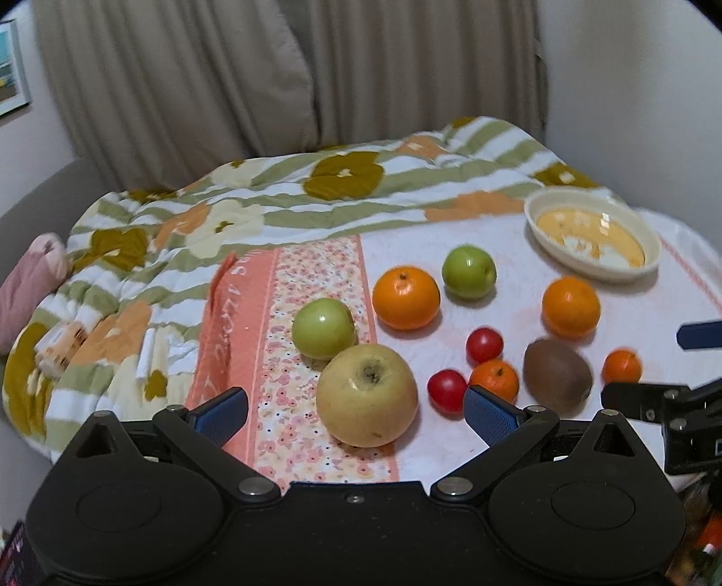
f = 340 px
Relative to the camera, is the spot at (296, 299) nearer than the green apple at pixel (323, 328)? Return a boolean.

false

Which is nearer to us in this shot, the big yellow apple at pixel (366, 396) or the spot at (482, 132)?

big yellow apple at pixel (366, 396)

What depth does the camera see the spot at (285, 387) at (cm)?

28.4

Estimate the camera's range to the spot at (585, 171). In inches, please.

41.1

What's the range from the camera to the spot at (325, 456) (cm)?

23.2

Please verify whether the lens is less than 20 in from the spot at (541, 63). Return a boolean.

false

